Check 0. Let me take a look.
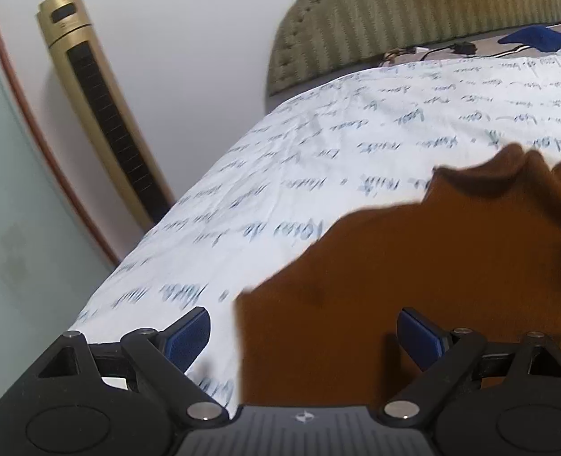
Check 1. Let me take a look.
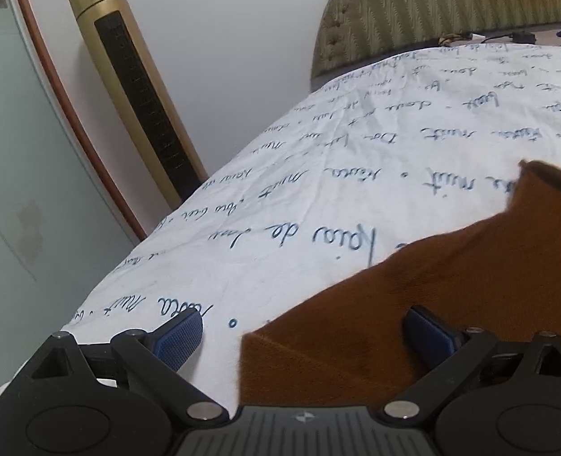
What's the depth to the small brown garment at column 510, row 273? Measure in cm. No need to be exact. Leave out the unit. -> 12
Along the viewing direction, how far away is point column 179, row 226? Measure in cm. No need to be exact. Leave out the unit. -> 31
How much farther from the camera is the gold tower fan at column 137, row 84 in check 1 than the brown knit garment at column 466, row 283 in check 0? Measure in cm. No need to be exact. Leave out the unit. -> 51
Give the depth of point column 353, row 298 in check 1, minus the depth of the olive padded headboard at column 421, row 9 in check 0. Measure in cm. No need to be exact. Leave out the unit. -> -81
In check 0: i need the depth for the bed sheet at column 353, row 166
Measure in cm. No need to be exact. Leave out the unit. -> 31
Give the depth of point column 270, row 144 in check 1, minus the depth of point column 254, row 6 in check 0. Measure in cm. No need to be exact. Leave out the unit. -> -50
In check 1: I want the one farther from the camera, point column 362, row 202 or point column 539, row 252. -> point column 362, row 202
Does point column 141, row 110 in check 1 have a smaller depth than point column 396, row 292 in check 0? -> No.
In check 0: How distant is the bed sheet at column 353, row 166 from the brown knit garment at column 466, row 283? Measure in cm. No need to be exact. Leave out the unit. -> 17
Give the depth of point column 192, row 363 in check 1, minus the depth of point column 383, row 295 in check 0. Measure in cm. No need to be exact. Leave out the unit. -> -3
